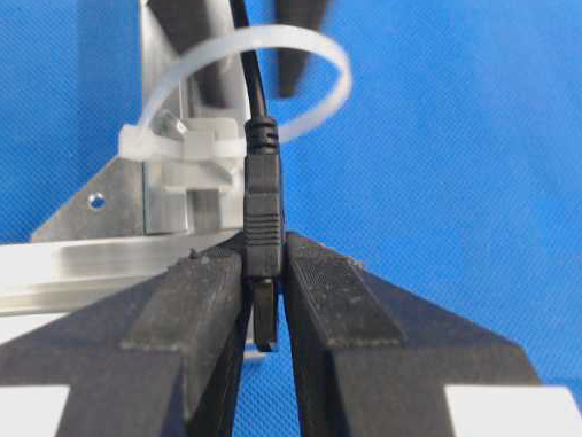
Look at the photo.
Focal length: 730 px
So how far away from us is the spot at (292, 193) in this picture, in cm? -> Approximately 22.7 cm.
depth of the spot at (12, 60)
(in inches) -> Approximately 9.2 in.
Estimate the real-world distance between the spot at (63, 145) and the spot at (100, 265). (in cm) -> Approximately 5.9 cm.
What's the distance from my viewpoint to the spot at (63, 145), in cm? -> Approximately 22.4 cm.
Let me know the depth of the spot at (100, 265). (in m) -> Approximately 0.182 m.
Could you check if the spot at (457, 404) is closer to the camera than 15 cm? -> Yes.
